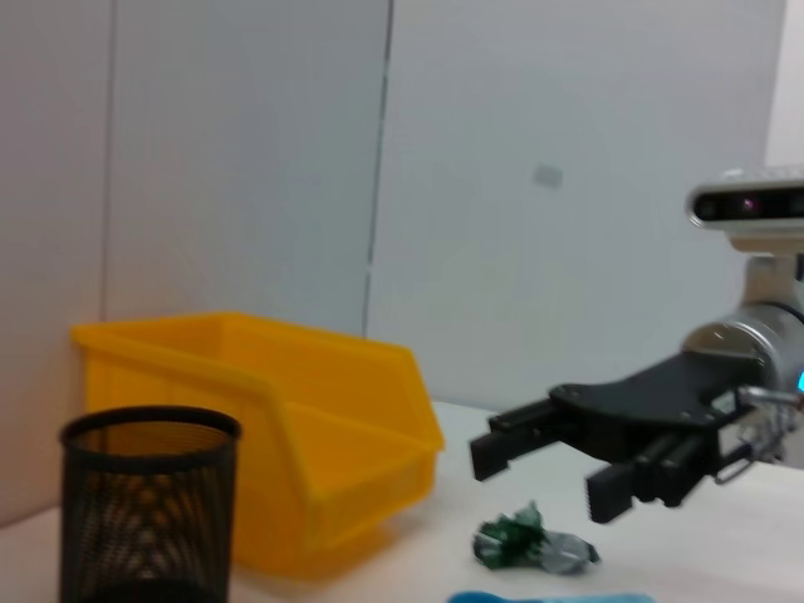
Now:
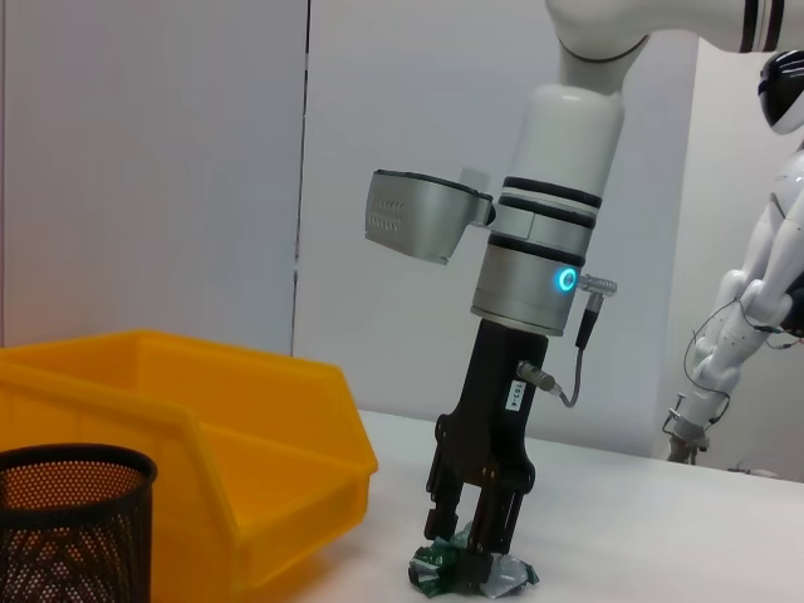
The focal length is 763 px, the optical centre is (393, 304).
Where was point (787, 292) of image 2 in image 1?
out of view
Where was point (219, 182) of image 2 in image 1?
[300, 174]
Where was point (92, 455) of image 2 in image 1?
[184, 416]
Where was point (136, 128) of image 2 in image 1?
[226, 121]
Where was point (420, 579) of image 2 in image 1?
[483, 552]
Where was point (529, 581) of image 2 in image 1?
[590, 559]
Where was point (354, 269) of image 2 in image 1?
[427, 260]
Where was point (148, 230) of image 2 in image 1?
[235, 217]
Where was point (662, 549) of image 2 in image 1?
[727, 540]
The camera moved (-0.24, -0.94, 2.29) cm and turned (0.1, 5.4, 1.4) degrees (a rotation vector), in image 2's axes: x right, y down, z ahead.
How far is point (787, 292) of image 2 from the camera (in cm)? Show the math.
In image 1: out of view, so can't triangulate
Estimated depth ≈ 179.0 cm
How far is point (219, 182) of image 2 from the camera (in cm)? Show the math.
In image 1: (300, 174)
Lens distortion: small
Without the rotation = (300, 174) rotated by (-0.1, -5.4, -1.4) degrees = (223, 176)
Shift in y = 176 − 182 = -6 px, too small to triangulate
Estimated depth ≈ 70.8 cm
